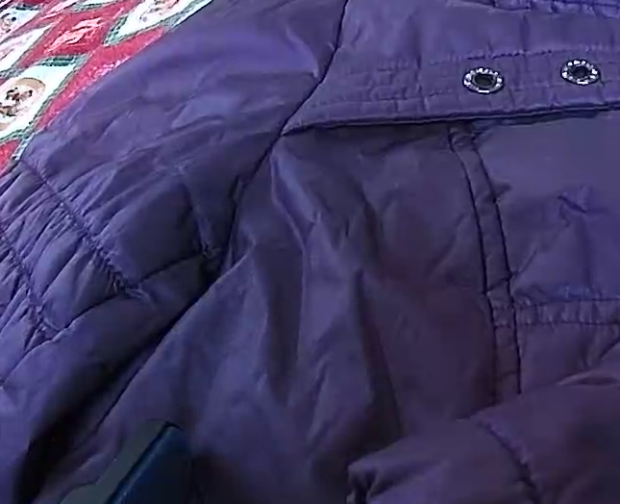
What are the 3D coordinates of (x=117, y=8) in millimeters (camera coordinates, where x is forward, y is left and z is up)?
(457, 171, 202)

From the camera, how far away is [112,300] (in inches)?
5.46

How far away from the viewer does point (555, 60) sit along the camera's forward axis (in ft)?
0.542

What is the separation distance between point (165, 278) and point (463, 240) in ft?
0.234

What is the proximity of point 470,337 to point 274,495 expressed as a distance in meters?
0.051

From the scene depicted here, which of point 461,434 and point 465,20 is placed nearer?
point 461,434

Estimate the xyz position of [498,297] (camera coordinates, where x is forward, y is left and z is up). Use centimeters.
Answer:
(12.3, -4.0, -1.0)

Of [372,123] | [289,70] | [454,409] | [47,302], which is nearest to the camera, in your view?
[454,409]

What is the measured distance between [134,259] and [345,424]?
0.070 metres

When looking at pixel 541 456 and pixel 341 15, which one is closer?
pixel 541 456

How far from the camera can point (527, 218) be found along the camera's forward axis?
0.130 meters

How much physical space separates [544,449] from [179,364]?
76 mm

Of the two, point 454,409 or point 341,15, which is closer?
point 454,409

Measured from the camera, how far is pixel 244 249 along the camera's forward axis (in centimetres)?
14.1

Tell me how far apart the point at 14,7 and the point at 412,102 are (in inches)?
25.00

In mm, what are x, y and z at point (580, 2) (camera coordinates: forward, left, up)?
(176, -89, 87)

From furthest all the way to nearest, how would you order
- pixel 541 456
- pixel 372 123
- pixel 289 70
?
pixel 289 70 > pixel 372 123 > pixel 541 456

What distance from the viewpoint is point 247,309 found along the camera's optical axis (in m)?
0.127

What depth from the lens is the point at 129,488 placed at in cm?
8.9

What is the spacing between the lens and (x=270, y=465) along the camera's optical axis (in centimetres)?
10.6

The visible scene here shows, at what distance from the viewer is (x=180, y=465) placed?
4.22 inches

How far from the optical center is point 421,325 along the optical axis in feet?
0.388

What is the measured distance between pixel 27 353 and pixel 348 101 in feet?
0.371
